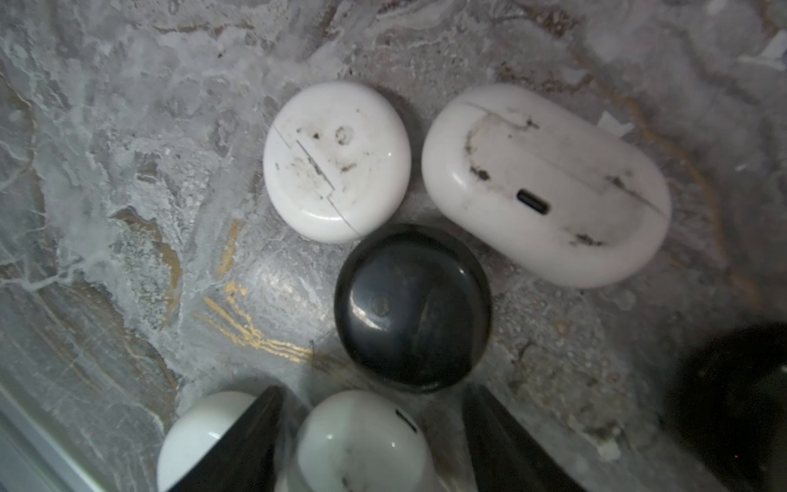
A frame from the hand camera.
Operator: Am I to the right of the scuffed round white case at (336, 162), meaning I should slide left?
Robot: yep
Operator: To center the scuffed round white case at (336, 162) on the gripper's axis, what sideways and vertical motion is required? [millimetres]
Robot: 13 millimetres left and 71 millimetres up
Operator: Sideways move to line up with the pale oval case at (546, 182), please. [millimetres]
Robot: 42 millimetres right
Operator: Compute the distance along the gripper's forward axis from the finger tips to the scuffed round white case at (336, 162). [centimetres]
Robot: 2.2 centimetres
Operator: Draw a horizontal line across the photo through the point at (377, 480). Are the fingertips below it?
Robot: nope
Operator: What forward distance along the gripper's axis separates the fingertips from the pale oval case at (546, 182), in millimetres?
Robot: 7 millimetres
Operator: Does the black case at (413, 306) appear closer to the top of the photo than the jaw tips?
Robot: yep
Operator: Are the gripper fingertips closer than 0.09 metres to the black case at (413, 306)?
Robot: yep
